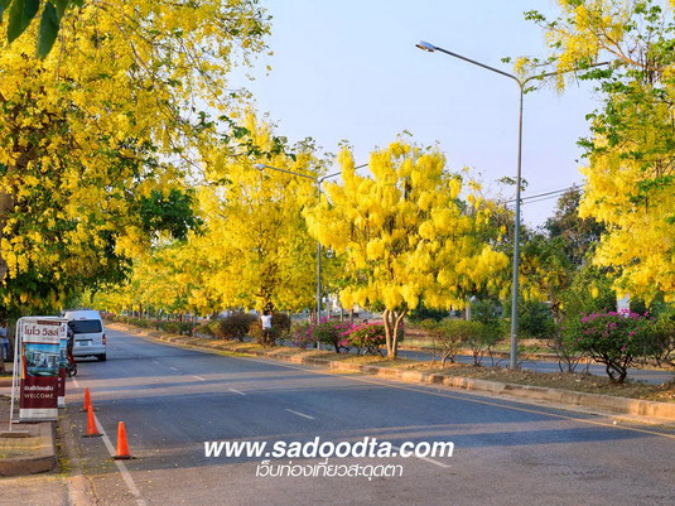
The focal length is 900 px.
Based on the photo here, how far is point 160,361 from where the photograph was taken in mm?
37497

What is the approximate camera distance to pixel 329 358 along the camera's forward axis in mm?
34124

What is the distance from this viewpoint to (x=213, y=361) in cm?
3642

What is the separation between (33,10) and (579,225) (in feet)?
246

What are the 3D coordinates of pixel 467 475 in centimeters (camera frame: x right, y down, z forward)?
(145, 249, 1013)

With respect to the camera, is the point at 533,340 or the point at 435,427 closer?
the point at 435,427

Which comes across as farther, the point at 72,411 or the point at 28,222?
the point at 72,411

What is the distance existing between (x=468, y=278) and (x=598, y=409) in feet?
42.6

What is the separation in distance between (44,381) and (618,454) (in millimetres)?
9706

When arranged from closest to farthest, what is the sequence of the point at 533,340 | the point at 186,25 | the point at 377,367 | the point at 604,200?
the point at 186,25 < the point at 604,200 < the point at 377,367 < the point at 533,340

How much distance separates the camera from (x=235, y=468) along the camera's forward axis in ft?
36.0

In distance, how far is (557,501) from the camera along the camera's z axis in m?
8.57

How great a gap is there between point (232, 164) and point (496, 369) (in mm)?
17108

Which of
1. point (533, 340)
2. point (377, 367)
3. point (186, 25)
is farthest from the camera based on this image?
point (533, 340)

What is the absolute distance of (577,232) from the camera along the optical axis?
253 ft

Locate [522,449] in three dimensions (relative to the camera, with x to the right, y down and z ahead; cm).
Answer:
(245, 260, 1198)

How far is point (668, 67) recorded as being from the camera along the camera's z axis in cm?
1692

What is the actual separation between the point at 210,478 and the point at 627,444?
19.1ft

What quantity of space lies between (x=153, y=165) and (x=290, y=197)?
1241 inches

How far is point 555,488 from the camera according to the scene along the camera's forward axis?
30.2 ft

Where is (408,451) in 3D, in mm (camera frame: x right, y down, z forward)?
(931, 2610, 11915)

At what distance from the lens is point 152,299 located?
233 ft

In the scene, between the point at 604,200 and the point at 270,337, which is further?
the point at 270,337
